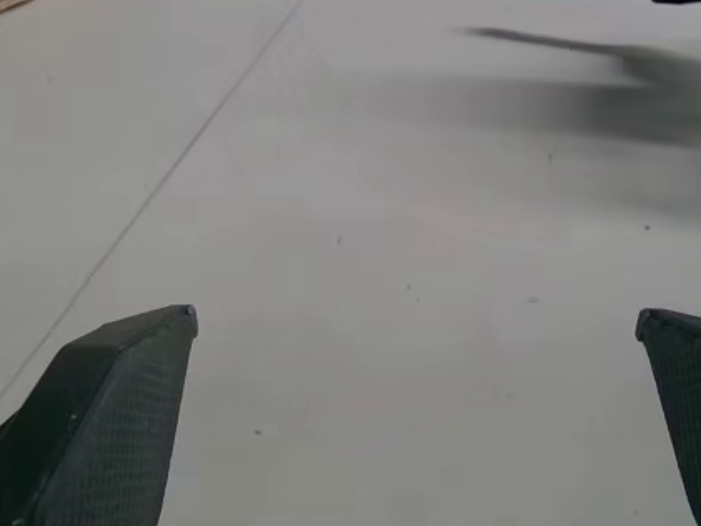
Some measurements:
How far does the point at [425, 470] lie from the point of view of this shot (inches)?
8.1 in or so.

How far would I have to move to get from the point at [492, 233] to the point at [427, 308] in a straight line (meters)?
My estimate is 0.050 m.

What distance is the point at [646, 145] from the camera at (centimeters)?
31.5 cm.

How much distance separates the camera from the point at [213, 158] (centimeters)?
The point at [213, 158] sits about 34.7 cm away.

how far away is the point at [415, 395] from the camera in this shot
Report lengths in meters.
That's 0.227 m.

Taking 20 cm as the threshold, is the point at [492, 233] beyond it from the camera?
Yes

